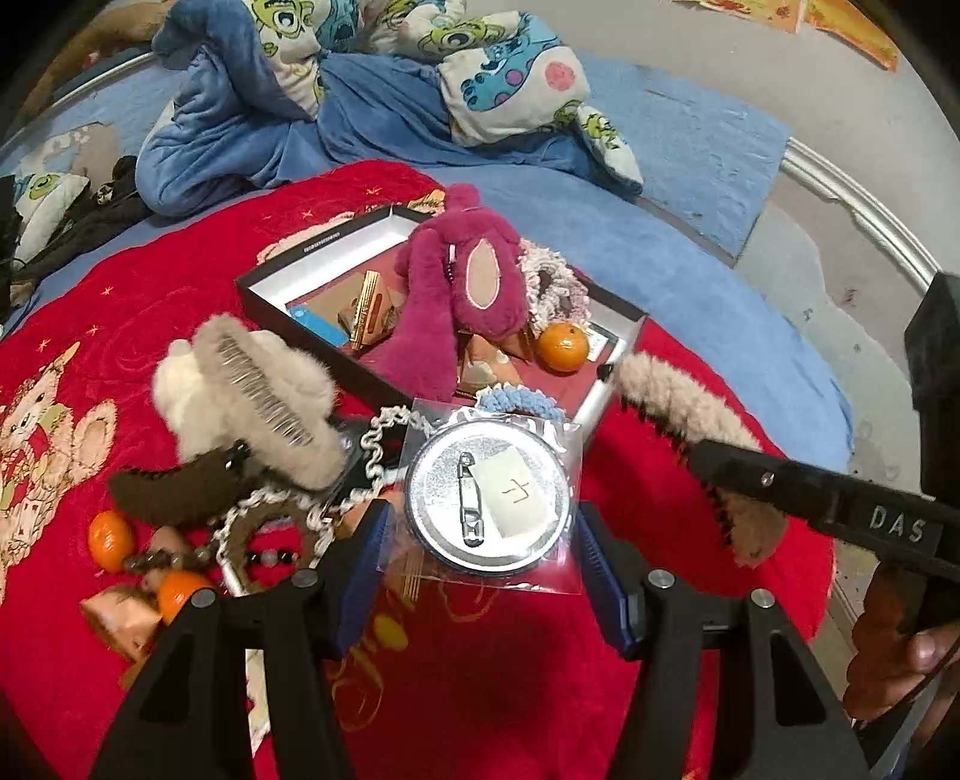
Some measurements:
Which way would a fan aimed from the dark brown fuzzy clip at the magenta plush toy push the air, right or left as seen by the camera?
right
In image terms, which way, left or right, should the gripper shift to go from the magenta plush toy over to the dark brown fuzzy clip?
left
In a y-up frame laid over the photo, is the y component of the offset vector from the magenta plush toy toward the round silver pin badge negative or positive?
negative
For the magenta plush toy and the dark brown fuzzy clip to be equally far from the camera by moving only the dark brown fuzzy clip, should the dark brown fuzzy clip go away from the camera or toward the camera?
away from the camera
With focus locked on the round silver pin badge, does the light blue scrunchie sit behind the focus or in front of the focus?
behind the focus
